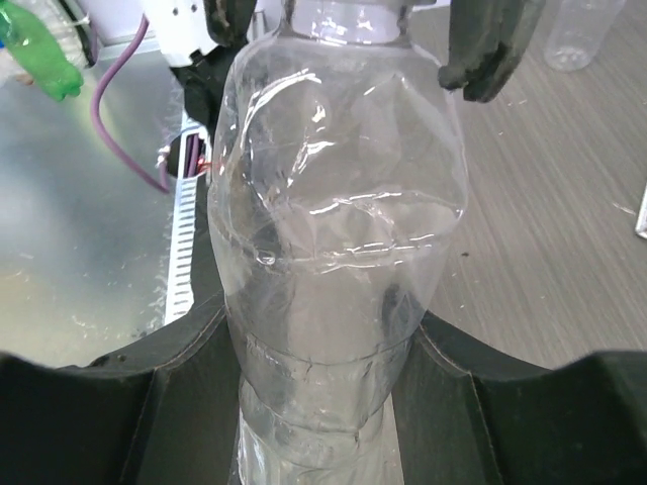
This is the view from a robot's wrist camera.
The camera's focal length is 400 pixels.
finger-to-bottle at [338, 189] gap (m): 0.08
